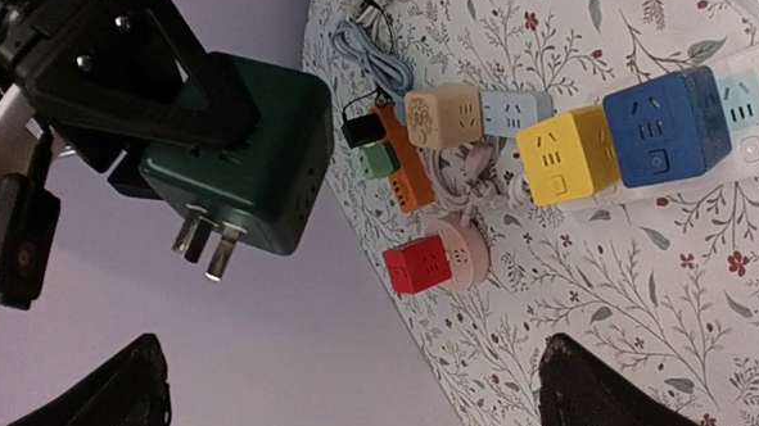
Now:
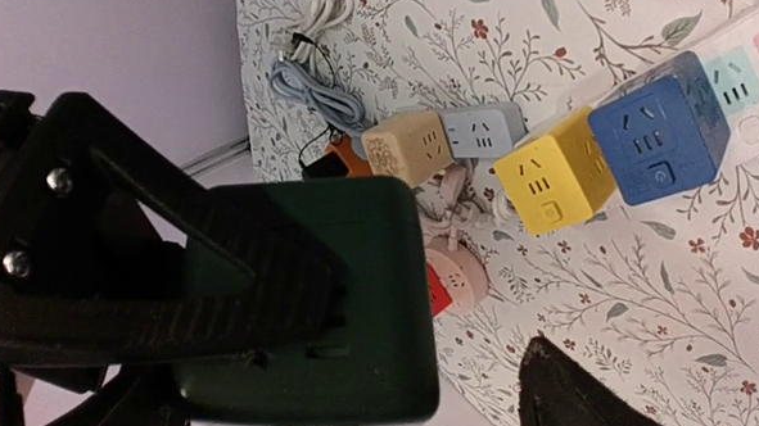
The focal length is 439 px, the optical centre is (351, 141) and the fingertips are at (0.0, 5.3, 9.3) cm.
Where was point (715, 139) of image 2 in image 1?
[714, 144]
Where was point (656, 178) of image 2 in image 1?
[653, 164]
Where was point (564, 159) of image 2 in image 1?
[577, 137]
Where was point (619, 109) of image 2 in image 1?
[631, 96]
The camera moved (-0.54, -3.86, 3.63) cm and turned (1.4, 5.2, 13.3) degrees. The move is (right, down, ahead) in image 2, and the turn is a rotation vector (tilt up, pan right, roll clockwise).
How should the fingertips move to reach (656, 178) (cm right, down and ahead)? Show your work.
Same point in image 1: (653, 164)
Lens distortion: too large to triangulate
Estimated depth ≈ 18.7 cm
Right of the camera ≈ 15.6 cm
Down from the camera ≈ 1.9 cm
Offset = (right, down, depth) − fingertips = (15.6, 1.9, 18.7) − (0.0, 5.3, 9.3) = (15.6, -3.4, 9.4) cm
If I closed now, would that point be between the fingertips? no
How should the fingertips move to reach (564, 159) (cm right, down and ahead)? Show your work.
Same point in image 1: (577, 137)
Lens distortion: too large to triangulate
Estimated depth ≈ 23.9 cm
Right of the camera ≈ 12.6 cm
Down from the camera ≈ 1.1 cm
Offset = (right, down, depth) − fingertips = (12.6, 1.1, 23.9) − (0.0, 5.3, 9.3) = (12.6, -4.2, 14.6) cm
If I closed now, would that point be between the fingertips? no
